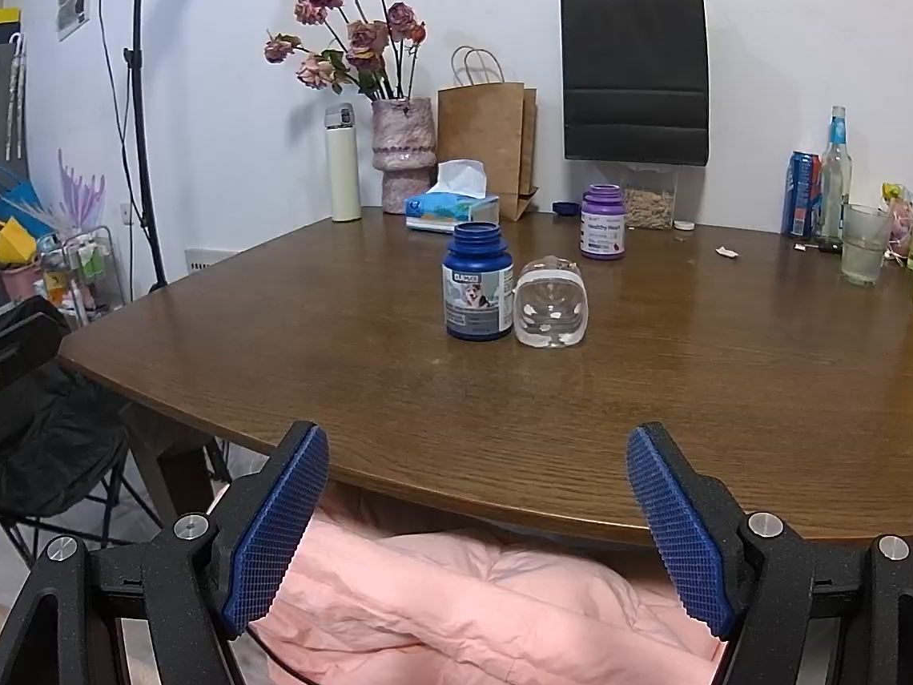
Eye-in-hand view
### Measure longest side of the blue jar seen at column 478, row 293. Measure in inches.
4 inches

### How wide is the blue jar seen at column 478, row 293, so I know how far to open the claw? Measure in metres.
0.06 metres

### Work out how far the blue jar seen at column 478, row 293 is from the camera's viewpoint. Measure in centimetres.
42 centimetres

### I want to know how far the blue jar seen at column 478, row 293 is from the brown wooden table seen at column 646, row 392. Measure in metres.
0.16 metres

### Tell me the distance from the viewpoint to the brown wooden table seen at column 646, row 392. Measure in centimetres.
35 centimetres

